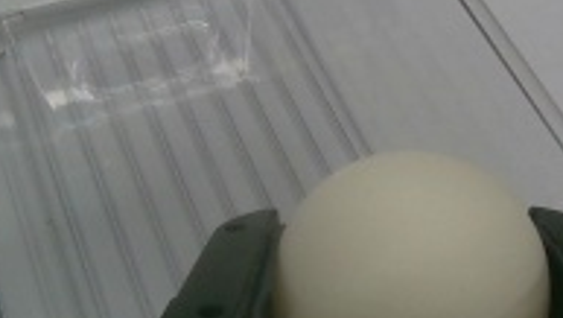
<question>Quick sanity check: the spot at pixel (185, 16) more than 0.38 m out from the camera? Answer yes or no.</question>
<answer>no</answer>
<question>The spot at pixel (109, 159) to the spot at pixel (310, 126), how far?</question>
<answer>Straight line: 0.06 m.</answer>
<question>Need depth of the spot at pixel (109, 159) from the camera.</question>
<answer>The depth is 0.19 m.</answer>
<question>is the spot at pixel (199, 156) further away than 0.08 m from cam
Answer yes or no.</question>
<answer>yes</answer>
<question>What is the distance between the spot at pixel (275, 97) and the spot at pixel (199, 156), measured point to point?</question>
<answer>Straight line: 0.03 m.</answer>
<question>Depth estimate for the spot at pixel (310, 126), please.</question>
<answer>0.20 m.</answer>
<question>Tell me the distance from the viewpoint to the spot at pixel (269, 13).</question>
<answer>Roughly 0.22 m from the viewpoint.</answer>
